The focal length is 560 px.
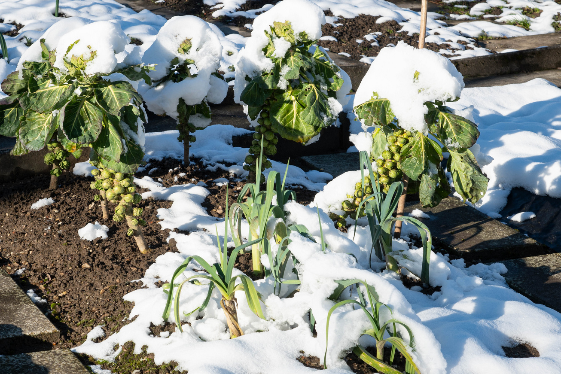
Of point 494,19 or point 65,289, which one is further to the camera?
point 494,19

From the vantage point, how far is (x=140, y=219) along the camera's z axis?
2731 mm

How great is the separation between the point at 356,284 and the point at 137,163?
1157 mm

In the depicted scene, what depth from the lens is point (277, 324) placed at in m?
2.15

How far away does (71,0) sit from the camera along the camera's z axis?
6.68 meters

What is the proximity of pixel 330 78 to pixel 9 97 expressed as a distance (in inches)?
65.7

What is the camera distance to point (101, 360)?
2.13 m

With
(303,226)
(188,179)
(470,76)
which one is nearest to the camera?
(303,226)

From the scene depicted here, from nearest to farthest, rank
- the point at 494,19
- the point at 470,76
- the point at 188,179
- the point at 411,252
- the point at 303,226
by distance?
1. the point at 303,226
2. the point at 411,252
3. the point at 188,179
4. the point at 470,76
5. the point at 494,19

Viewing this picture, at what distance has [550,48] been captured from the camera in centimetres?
661

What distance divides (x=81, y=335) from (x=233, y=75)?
319 cm

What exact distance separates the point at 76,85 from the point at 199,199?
3.63ft

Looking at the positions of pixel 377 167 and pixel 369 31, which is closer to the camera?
pixel 377 167

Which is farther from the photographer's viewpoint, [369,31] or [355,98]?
[369,31]

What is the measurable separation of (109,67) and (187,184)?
3.93ft

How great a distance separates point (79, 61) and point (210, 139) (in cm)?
180

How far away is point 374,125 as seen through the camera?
9.17ft

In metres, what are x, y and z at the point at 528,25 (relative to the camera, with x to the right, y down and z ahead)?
(3.44, -2.25, 7.90)

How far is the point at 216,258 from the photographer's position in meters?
2.62

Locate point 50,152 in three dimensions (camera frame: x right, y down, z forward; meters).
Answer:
(-1.37, -0.21, 3.29)

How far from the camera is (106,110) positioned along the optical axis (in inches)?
95.0

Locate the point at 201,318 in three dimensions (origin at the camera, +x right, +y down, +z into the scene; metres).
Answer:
(-0.32, 0.53, 2.23)

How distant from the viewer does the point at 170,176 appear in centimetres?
359
